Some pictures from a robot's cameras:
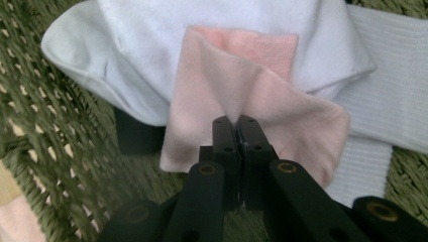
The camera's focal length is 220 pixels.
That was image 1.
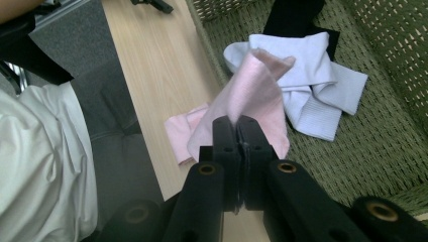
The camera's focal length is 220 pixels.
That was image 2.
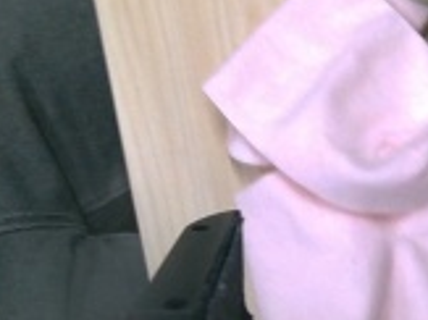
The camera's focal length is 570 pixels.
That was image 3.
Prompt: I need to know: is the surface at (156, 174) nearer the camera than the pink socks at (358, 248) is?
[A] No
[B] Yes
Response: [A]

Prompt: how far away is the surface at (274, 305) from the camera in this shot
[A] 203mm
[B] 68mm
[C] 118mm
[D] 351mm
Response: [A]

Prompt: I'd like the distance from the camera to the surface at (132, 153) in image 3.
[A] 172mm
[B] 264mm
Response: [B]

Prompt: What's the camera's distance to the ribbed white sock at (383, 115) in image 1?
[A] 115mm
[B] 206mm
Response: [A]

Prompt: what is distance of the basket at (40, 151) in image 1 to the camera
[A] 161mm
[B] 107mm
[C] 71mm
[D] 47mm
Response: [B]

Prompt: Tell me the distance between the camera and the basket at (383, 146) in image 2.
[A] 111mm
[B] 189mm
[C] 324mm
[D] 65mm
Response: [C]

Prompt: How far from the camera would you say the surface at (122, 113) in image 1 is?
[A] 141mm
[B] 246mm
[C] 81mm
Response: [A]

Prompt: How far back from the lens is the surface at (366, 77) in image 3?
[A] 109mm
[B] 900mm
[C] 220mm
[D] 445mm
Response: [C]

